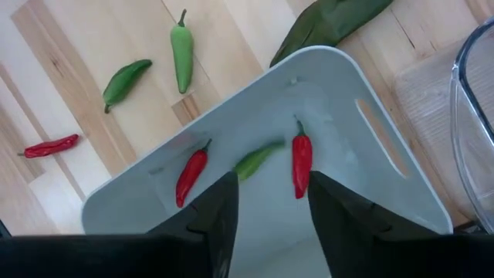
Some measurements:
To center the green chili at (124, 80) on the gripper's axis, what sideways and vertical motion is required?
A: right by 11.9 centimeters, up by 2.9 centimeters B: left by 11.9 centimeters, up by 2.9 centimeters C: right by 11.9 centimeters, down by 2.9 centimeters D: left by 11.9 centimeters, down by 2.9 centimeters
B: left by 11.9 centimeters, up by 2.9 centimeters
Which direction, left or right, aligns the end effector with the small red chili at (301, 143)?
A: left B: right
B: right
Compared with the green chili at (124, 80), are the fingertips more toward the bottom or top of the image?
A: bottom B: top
A: bottom
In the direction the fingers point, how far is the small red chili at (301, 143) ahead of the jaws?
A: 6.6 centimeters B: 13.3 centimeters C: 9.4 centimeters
C: 9.4 centimeters
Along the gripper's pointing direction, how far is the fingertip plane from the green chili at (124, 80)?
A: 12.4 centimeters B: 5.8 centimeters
A: 12.4 centimeters
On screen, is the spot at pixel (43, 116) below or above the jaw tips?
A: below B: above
B: above
